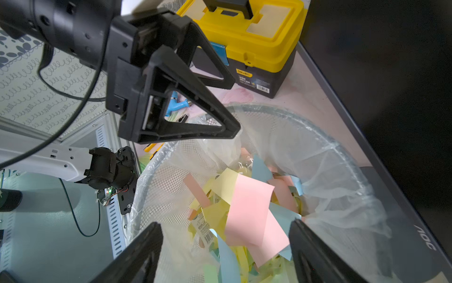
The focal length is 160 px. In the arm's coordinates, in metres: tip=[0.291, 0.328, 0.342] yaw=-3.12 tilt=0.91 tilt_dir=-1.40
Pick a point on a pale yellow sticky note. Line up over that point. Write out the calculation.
Pale yellow sticky note: at (223, 187)
Going straight down, the gripper lands at: (242, 222)
Error right in the picture ≈ -0.034 m
Error up in the picture ≈ 0.051 m
Picture right, in the arm's axes = (cos(yaw), sin(yaw)) = (cos(-3.12), sin(-3.12)) = (-1.000, -0.022)
Picture up, in the arm's axes = (-sin(yaw), cos(yaw)) = (0.022, -1.000)
Move = error right × picture right + error up × picture up = -0.034 × (-1.000, -0.022) + 0.051 × (0.022, -1.000) = (0.035, -0.050) m
New position = tip + move = (0.291, 0.328) + (0.035, -0.050) = (0.326, 0.278) m
Length of the move = √(0.035² + (-0.050)²) = 0.061 m
Already lined up (within 0.02 m)? 0.061 ≥ 0.02, so no
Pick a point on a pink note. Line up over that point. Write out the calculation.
Pink note: at (190, 182)
Going straight down, the gripper lands at: (242, 222)
Error right in the picture ≈ -0.079 m
Error up in the picture ≈ 0.053 m
Picture right, in the arm's axes = (cos(yaw), sin(yaw)) = (cos(-3.12), sin(-3.12)) = (-1.000, -0.022)
Picture up, in the arm's axes = (-sin(yaw), cos(yaw)) = (0.022, -1.000)
Move = error right × picture right + error up × picture up = -0.079 × (-1.000, -0.022) + 0.053 × (0.022, -1.000) = (0.080, -0.051) m
New position = tip + move = (0.291, 0.328) + (0.080, -0.051) = (0.371, 0.277) m
Length of the move = √(0.080² + (-0.051)²) = 0.095 m
Already lined up (within 0.02 m)? 0.095 ≥ 0.02, so no
